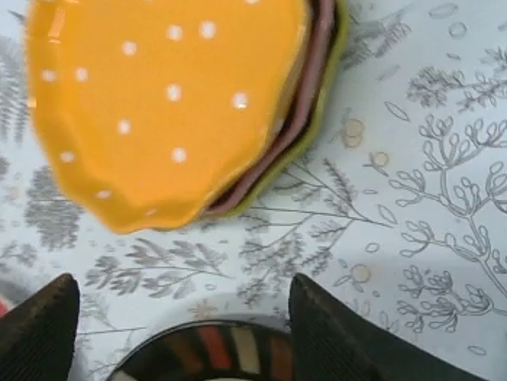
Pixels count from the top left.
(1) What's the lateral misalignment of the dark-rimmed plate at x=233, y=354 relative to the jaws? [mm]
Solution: right 25
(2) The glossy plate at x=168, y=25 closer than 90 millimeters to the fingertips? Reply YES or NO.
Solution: NO.
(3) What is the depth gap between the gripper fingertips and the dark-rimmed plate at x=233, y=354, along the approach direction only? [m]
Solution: 0.049
